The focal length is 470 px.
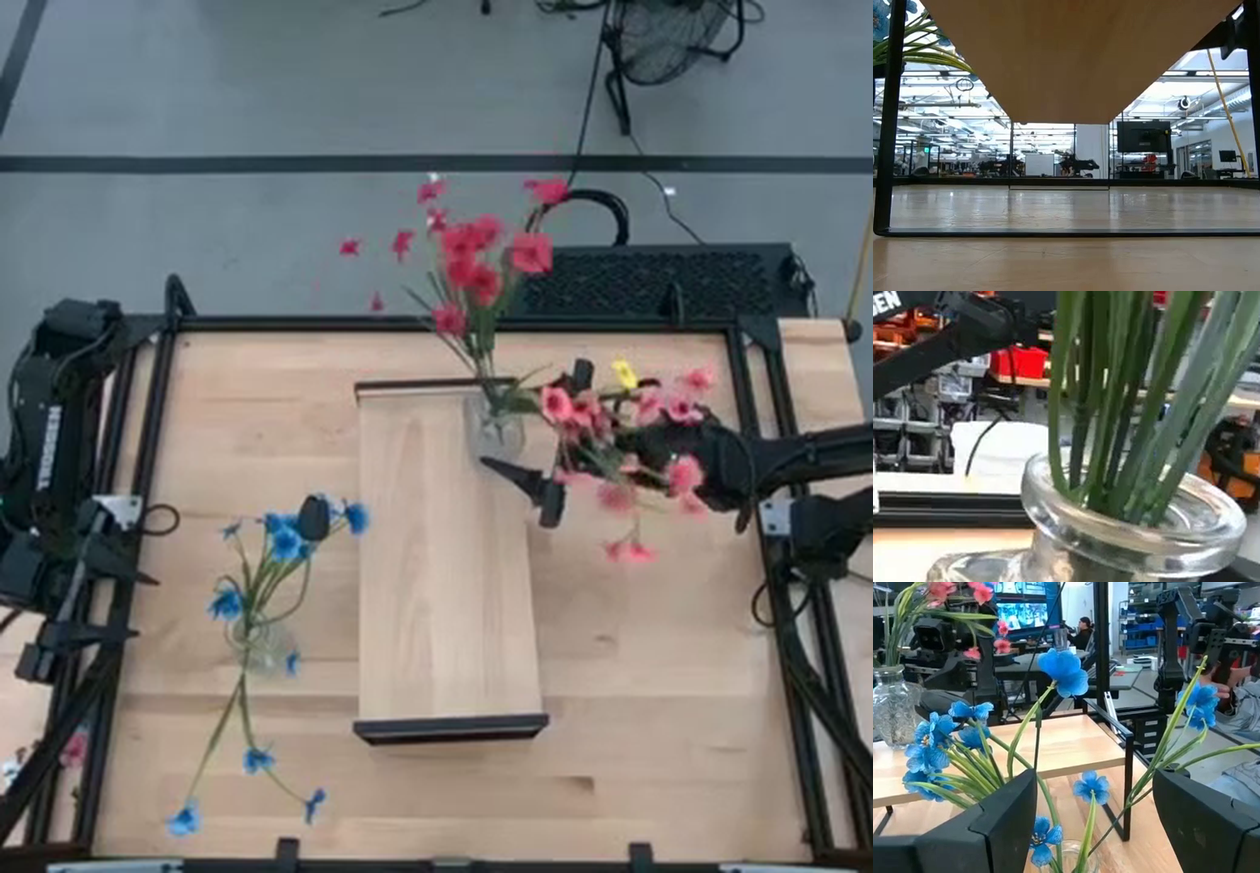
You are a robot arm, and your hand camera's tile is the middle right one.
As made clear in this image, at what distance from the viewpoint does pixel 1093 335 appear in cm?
9.4

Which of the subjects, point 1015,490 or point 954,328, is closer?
point 954,328

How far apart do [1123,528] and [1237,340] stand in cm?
4.0

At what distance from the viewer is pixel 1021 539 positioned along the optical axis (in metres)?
0.62

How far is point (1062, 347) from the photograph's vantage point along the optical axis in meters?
0.09

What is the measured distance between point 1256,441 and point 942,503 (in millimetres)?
2884

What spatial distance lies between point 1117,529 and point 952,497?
58.4 cm

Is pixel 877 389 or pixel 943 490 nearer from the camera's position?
pixel 877 389

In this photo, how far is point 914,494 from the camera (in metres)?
0.63

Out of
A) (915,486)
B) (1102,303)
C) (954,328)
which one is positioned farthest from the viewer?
(915,486)

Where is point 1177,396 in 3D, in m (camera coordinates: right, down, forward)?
(0.020, -0.007, 0.096)

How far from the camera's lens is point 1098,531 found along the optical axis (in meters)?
0.09

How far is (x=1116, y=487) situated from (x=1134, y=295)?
3.6 centimetres

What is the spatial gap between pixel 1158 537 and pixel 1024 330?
19.42 inches

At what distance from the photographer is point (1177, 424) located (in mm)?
96

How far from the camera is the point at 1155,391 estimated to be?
9.4 cm

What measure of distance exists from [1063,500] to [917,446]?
7.093 ft

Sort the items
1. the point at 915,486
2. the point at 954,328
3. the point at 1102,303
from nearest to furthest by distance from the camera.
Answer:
1. the point at 1102,303
2. the point at 954,328
3. the point at 915,486

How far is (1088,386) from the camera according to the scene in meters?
0.10

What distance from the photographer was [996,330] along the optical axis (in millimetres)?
529

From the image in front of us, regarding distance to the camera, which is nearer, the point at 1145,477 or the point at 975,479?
the point at 1145,477

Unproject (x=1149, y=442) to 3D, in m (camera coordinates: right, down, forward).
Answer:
(0.016, 0.001, 0.096)

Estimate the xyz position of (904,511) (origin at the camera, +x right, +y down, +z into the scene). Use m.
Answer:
(-0.212, 0.097, 0.593)
